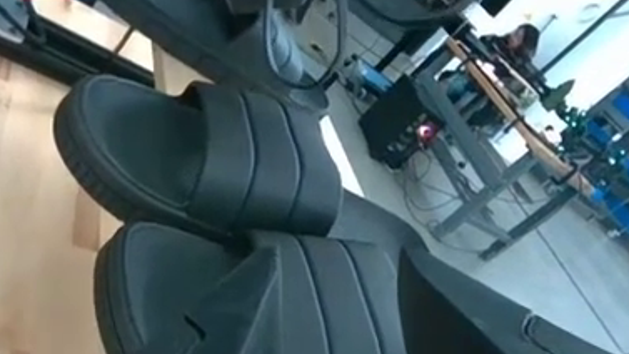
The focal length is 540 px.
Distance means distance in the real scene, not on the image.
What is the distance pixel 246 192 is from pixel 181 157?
0.127 feet

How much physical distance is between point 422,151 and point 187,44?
335.0 cm

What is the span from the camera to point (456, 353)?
0.265ft

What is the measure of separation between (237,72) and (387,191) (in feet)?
9.82

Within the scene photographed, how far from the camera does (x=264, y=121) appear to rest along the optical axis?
0.953ft

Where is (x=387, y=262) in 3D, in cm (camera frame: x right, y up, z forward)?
(3.6, -4.2, 26.6)

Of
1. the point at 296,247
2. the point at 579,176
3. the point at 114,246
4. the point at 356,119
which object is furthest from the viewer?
the point at 356,119

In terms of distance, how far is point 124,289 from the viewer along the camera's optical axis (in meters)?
0.20

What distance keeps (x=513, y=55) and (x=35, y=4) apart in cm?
372.7

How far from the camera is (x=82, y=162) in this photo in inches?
9.10

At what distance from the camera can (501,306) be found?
0.08 meters

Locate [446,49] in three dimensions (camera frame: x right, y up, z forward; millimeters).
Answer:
(925, 898, 3846)

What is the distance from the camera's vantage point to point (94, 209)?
1.512 ft

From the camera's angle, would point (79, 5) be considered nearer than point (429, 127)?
Yes

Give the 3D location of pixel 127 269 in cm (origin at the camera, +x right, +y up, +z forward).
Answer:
(-7.1, -3.5, 20.6)

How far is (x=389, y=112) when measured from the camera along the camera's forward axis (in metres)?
3.60

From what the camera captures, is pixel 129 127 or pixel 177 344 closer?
pixel 177 344

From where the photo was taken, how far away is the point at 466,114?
11.764ft

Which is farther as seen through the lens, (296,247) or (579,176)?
(579,176)

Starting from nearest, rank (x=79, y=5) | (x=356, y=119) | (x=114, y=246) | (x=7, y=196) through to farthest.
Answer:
1. (x=114, y=246)
2. (x=7, y=196)
3. (x=79, y=5)
4. (x=356, y=119)

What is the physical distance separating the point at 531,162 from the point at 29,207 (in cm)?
321.1

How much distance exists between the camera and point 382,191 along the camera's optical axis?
329.7 cm

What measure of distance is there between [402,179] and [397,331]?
3468 millimetres
